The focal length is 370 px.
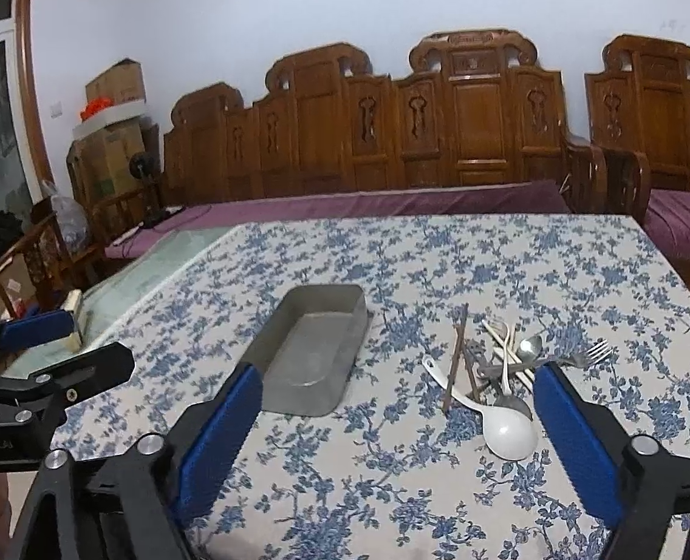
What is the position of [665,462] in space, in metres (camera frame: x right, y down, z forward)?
(0.069, 0.042, 0.052)

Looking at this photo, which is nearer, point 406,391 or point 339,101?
point 406,391

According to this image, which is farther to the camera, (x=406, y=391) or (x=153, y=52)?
(x=153, y=52)

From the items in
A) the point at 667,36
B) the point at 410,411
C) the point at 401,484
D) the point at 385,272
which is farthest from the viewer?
the point at 667,36

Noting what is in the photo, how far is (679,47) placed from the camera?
32.09 inches

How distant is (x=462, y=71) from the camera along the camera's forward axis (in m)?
1.278

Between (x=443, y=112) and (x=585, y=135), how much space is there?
60.5 cm

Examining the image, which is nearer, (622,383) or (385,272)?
(622,383)

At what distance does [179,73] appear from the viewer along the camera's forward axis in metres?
1.793

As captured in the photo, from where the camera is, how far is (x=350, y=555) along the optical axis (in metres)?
0.258

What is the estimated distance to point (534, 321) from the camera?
47.1cm

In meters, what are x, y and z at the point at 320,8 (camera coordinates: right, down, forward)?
(-0.158, -1.225, 1.374)

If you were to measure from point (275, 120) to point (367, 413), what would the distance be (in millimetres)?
1595

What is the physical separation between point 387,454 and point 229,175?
1783 millimetres

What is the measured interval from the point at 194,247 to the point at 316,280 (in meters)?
0.497

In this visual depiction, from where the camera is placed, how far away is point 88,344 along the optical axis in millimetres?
653

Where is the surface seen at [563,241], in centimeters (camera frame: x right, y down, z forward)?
(43.2, -7.6, 65.1)

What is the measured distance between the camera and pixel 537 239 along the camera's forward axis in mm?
679

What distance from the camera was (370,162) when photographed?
153.5 centimetres

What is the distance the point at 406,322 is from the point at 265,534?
0.349m

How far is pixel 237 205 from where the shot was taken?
5.821 ft

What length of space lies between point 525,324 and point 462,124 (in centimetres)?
113.0

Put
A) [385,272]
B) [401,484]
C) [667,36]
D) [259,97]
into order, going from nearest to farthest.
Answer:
1. [401,484]
2. [385,272]
3. [667,36]
4. [259,97]
